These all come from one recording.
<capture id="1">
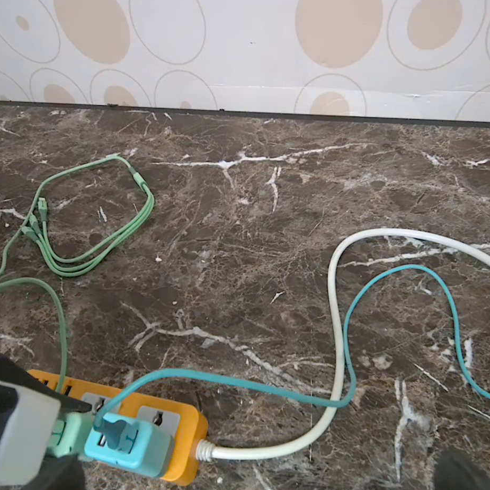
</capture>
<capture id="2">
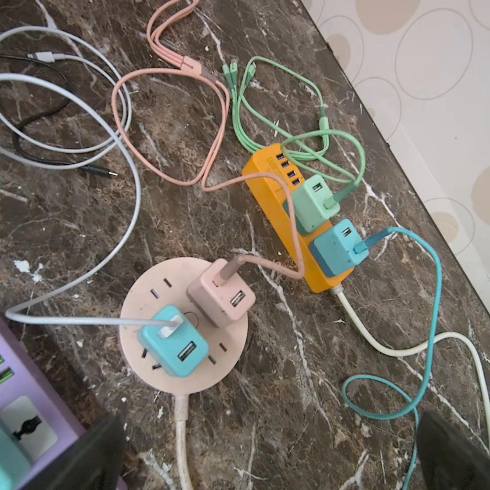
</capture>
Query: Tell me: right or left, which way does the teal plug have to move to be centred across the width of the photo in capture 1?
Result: Right.
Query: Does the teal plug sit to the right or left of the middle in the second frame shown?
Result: Right.
